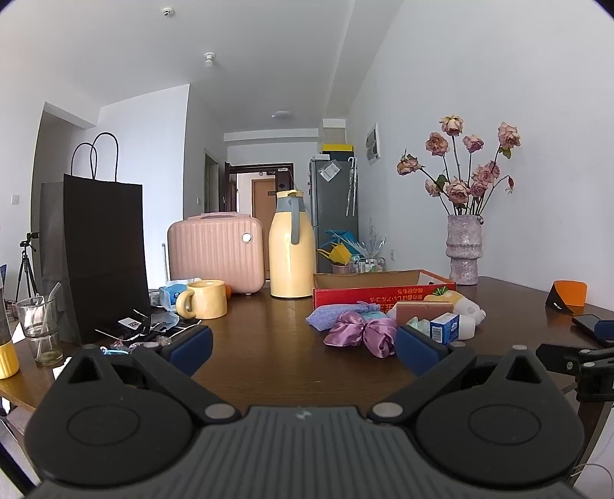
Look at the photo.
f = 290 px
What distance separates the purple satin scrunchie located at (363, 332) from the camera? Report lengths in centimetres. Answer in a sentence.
The purple satin scrunchie located at (363, 332) lies at roughly 43.8 cm from the camera.
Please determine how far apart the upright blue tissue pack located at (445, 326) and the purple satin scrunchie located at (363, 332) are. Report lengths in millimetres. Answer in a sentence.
The actual distance between the upright blue tissue pack located at (445, 326) and the purple satin scrunchie located at (363, 332) is close to 141 mm.
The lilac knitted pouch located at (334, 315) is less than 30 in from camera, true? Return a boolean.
True
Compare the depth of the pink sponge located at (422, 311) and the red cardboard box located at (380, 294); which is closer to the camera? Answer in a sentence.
Comparing the pink sponge located at (422, 311) and the red cardboard box located at (380, 294), the smaller distance from the camera belongs to the pink sponge.
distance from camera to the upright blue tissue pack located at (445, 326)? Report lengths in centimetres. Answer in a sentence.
In this image, the depth of the upright blue tissue pack located at (445, 326) is roughly 33.3 cm.
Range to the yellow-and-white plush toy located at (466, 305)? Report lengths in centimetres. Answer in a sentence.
Relative to the camera, the yellow-and-white plush toy located at (466, 305) sits at a depth of 50.3 cm.
